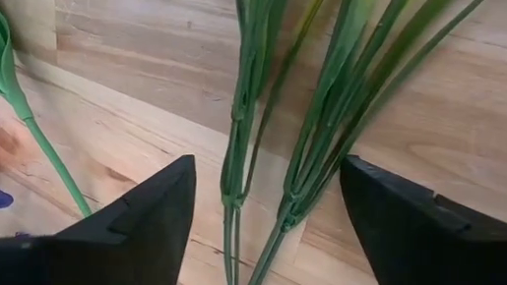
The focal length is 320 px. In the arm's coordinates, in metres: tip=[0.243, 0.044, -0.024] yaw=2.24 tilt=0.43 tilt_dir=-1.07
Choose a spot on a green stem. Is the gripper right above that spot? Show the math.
Green stem: pixel (42, 141)
Spot straight below the gripper: (275, 166)
Error right in the image ≈ -0.101 m
Error up in the image ≈ -0.002 m
Image right, in the arm's axes = (cos(yaw), sin(yaw)) = (cos(2.24), sin(2.24)) = (-0.620, 0.784)
Image up, in the arm's axes = (-sin(yaw), cos(yaw)) = (-0.784, -0.620)
Move = error right × image right + error up × image up = -0.101 × (-0.620, 0.784) + (-0.002) × (-0.784, -0.620) = (0.064, -0.078) m
Goal = tip + move = (0.243, 0.044) + (0.064, -0.078) = (0.307, -0.034) m
Distance to move = √(0.064² + (-0.078)²) = 0.101 m
Lined up (within 0.02 m)? 0.101 ≥ 0.02, so no
